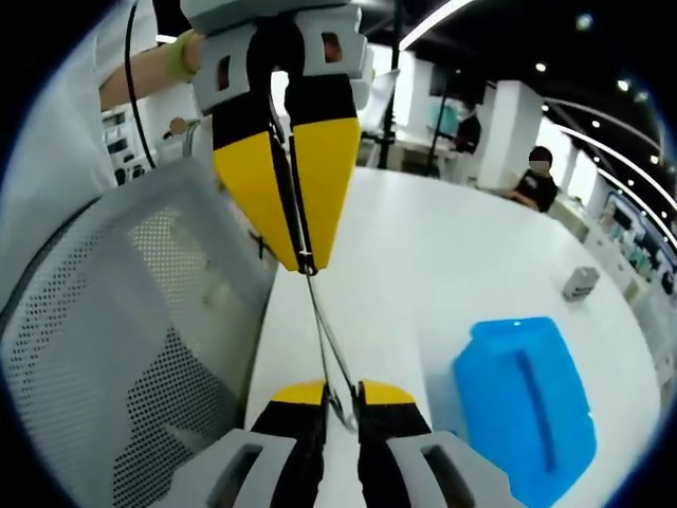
* **the spot at 476,431 depth from viewpoint:** 11.6cm
* **lens-to-spot at 462,331 distance:** 20.8cm
* **the spot at 410,405 z-depth:** 7.5cm
* **camera range to the spot at 488,176:** 301.1cm
* **range to the spot at 378,413:** 7.2cm
